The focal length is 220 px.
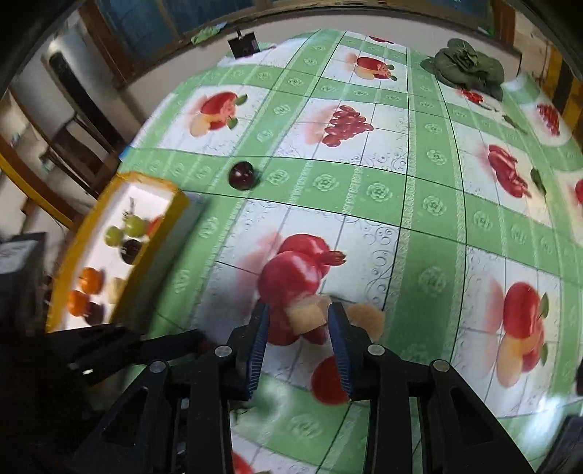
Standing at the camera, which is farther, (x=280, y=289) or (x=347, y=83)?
(x=347, y=83)

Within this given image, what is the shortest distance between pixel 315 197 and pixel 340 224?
0.036 meters

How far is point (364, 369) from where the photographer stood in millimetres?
73

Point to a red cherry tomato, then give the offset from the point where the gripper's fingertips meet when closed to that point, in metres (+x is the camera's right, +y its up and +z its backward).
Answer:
(328,379), offset (0.016, -0.037, 0.016)

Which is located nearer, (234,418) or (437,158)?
(234,418)

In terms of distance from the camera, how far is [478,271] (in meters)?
0.137

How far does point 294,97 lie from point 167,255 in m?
0.271

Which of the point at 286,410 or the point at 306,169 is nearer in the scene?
the point at 286,410

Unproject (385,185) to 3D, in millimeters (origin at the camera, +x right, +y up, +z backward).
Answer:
(79, 59, -185)

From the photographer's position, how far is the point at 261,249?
0.601 ft

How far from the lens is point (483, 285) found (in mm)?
132

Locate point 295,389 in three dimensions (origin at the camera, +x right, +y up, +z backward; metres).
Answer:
(-0.001, -0.095, -0.133)

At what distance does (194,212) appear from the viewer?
0.206 metres

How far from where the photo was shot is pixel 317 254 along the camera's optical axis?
172mm

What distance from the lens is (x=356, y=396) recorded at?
0.066 metres

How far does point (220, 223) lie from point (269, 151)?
0.099 m

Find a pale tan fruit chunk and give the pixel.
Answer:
(306, 315)

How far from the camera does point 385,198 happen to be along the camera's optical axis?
0.590 feet

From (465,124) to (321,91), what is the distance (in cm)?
21.4
